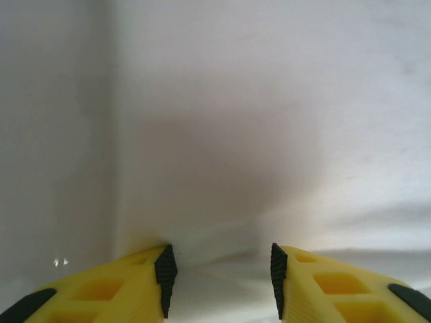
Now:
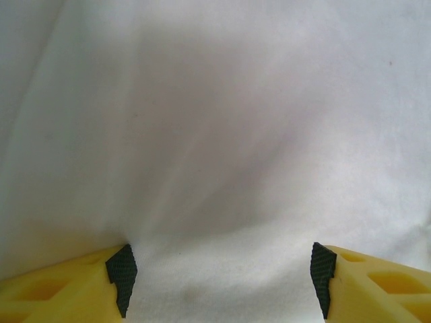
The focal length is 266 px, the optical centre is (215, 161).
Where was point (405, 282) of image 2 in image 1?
on the gripper
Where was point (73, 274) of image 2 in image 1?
on the gripper
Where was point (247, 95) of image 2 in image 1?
out of view
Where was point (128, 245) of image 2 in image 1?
on the gripper
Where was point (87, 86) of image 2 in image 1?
out of view
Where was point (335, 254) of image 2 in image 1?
on the gripper
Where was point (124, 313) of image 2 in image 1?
on the gripper
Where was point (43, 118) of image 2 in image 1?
out of view
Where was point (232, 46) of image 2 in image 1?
out of view
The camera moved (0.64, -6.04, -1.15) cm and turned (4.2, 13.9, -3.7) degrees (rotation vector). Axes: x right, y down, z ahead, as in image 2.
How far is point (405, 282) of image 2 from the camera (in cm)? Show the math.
In image 1: it moves with the camera, so can't triangulate
Depth ≈ 6.8 cm
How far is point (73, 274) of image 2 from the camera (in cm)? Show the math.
In image 1: it moves with the camera, so can't triangulate
Depth ≈ 7.2 cm
